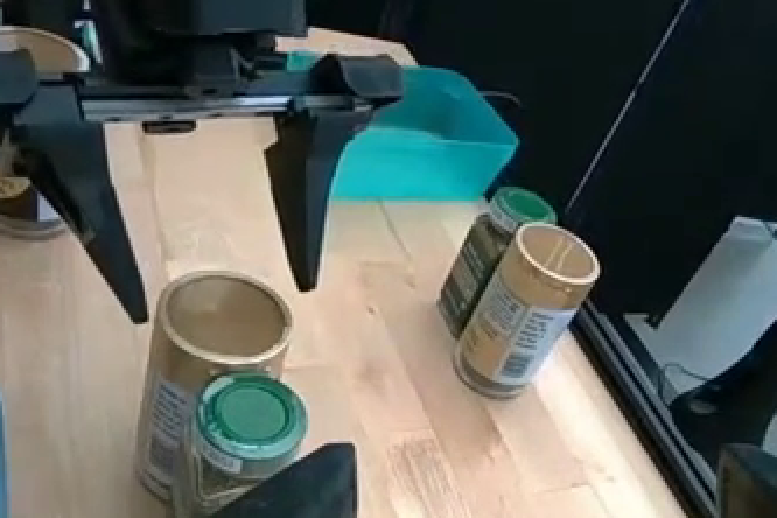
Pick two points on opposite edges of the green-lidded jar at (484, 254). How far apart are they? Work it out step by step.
Physical size ≈ 11.3 cm
Endpoints: (438, 310), (536, 193)
Size in the image = sqrt((536 - 438)^2 + (310 - 193)^2) = 153 px
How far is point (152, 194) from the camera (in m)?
0.543
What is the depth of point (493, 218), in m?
0.510
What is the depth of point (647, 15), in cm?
146.5
